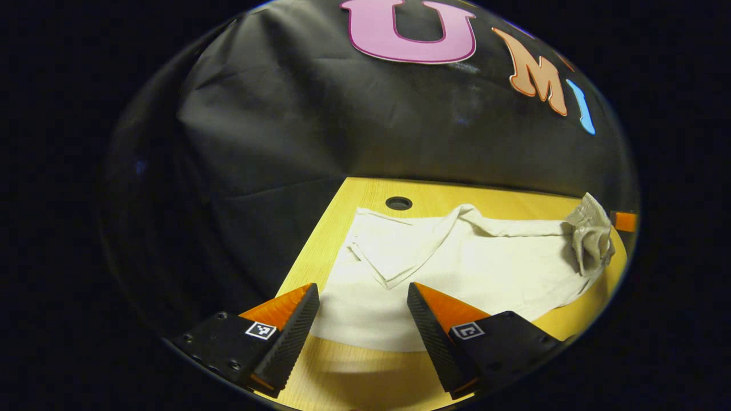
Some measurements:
- Measured from the camera, is the cuffs located at column 389, row 281 farther than the spot at pixel column 440, row 203?
- no
- Measured from the camera, is the spot at pixel column 297, row 215 farther than the white trousers located at column 468, row 268?
- yes
- Measured from the camera, is the spot at pixel column 345, row 110 farther than the spot at pixel column 230, row 232?
- no
- Measured from the camera, is the spot at pixel column 237, row 201 farther than the spot at pixel column 382, row 310?
- yes
- I want to know how far the spot at pixel column 263, row 103 is from the camera.
- 29.3 centimeters or so.
- Distance, the cuffs located at column 389, row 281 to the white trousers located at column 468, row 268?
- About 10.8 centimeters, straight-line.
